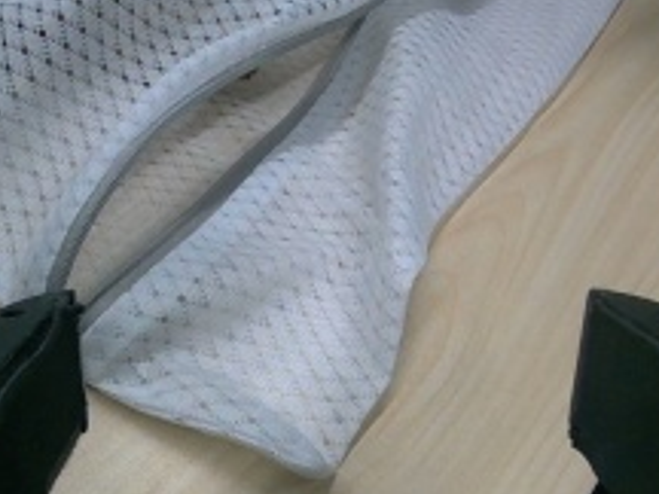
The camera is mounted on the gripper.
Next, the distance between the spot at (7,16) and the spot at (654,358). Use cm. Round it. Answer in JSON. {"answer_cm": 18}
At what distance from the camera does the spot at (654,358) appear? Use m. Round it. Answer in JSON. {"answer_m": 0.08}
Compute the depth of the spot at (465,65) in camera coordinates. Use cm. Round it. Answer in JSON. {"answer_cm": 26}
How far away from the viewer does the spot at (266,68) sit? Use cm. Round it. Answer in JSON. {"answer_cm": 25}
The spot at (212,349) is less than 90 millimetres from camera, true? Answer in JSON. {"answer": false}
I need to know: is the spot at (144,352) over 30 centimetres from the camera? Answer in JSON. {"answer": false}
